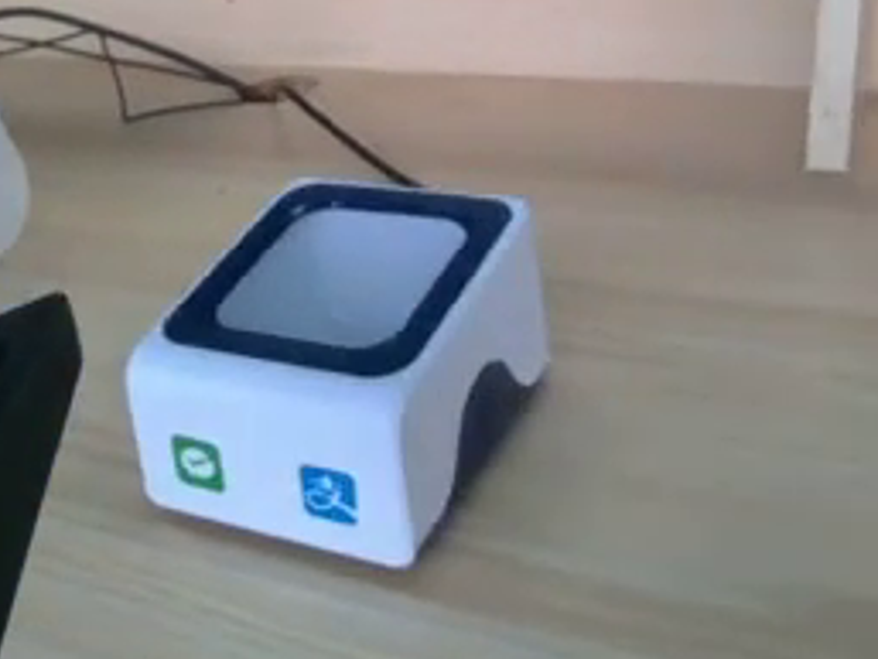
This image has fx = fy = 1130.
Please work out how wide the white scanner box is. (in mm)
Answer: 103mm
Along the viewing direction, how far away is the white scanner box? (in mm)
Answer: 277mm
